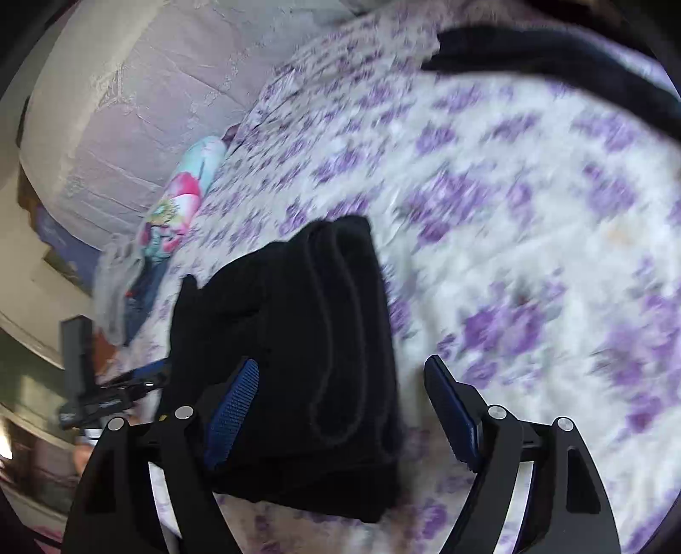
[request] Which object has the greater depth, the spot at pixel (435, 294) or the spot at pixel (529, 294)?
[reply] the spot at pixel (435, 294)
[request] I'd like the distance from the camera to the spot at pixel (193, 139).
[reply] 68.9 cm
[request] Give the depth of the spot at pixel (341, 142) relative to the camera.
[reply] 30.9 cm
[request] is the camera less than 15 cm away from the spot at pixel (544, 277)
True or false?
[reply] true
